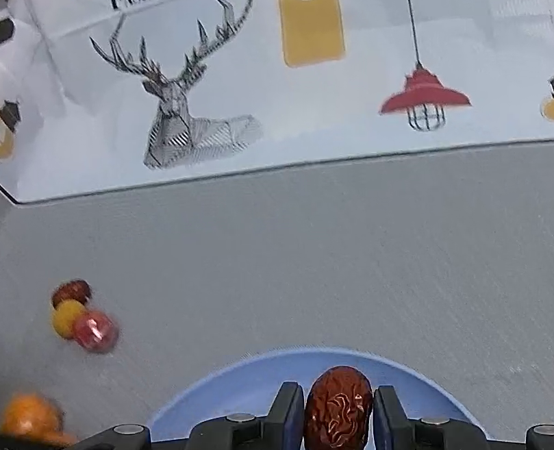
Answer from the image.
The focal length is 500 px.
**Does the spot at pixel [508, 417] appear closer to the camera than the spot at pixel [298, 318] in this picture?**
yes

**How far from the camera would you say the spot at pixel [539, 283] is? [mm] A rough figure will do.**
285 millimeters

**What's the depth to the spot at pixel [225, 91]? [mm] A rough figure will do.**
512 millimeters

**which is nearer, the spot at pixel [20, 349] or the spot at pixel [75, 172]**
the spot at pixel [20, 349]

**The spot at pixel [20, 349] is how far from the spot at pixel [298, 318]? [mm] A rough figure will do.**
227 millimeters

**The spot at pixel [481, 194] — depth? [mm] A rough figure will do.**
355 millimeters

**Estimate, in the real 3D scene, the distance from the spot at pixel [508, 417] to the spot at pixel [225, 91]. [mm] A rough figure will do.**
404 millimeters

